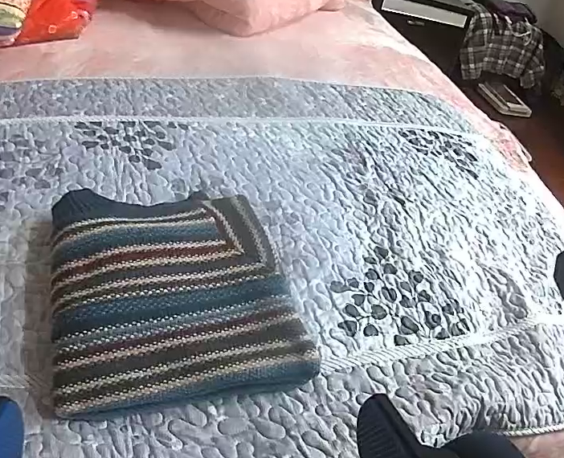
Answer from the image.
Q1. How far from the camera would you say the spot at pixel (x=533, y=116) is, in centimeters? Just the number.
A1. 240.3

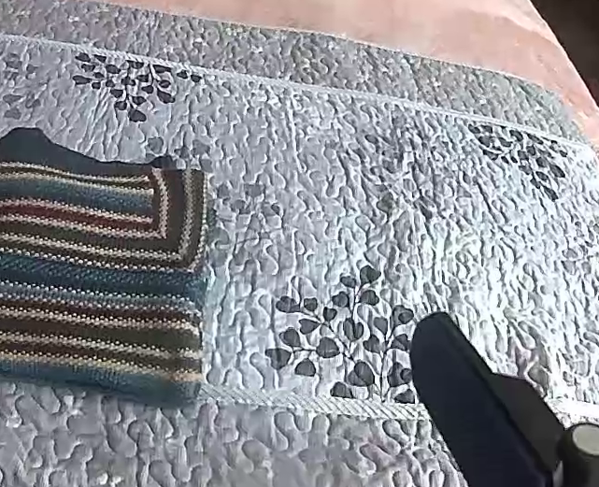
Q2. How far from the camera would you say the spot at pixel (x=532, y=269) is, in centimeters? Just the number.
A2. 68.2

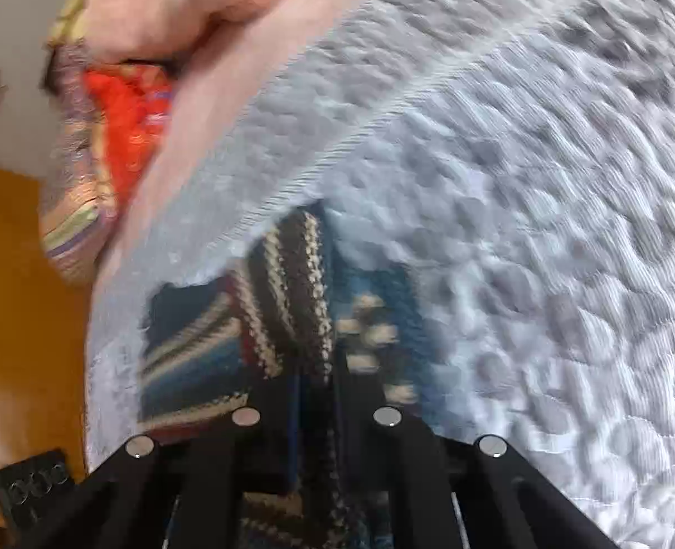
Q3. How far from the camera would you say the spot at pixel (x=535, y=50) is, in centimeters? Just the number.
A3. 13.3

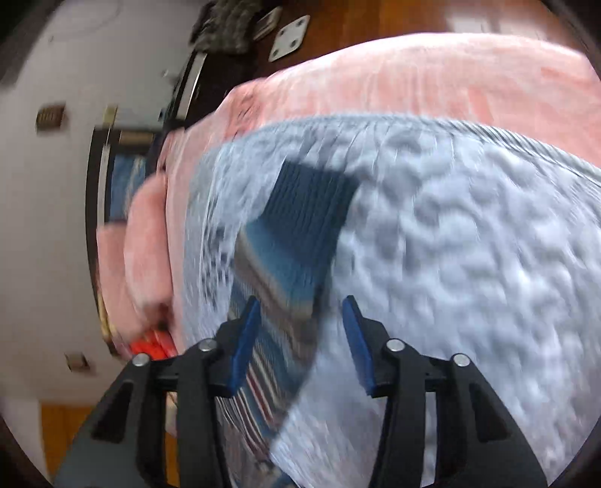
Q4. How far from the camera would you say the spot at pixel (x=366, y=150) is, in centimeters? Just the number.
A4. 13.5

